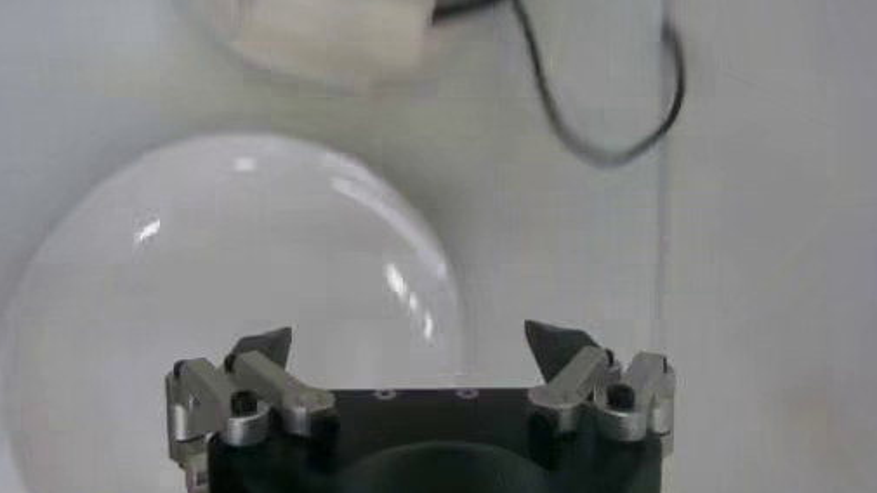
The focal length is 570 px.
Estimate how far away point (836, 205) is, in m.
0.58
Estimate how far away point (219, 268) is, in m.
0.41
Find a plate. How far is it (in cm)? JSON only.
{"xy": [245, 235], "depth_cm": 41.9}
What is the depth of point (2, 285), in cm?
37.9
